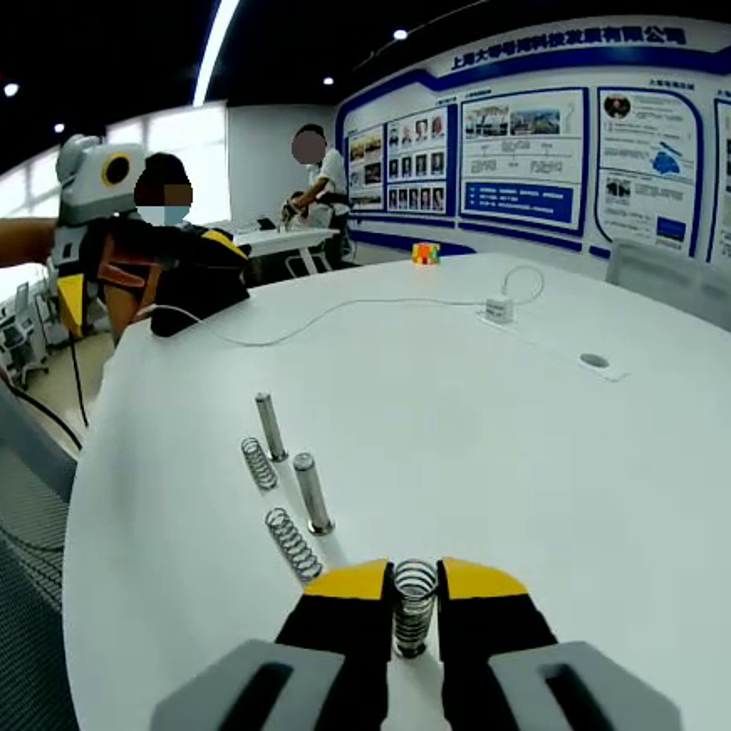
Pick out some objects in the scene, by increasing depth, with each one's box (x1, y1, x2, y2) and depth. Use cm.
- silver metal pin: [293, 453, 335, 535]; 17.6 cm
- silver metal pin: [255, 392, 288, 463]; 23.1 cm
- white power adapter: [485, 295, 515, 324]; 50.5 cm
- colorful puzzle cube: [412, 243, 439, 265]; 92.5 cm
- white table: [235, 228, 337, 275]; 201.9 cm

